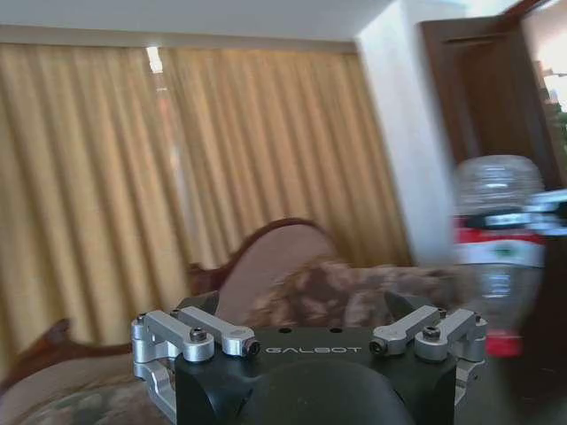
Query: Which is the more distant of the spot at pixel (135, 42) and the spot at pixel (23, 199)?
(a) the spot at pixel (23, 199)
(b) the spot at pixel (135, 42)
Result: (b) the spot at pixel (135, 42)
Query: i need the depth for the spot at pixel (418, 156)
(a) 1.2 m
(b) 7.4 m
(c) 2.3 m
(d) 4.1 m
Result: (c) 2.3 m
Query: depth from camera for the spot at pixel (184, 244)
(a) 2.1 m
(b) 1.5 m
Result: (a) 2.1 m
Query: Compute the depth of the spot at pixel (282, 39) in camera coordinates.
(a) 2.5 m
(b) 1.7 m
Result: (a) 2.5 m
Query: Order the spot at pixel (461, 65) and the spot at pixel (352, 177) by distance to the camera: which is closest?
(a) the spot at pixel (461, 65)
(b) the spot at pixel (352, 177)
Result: (a) the spot at pixel (461, 65)
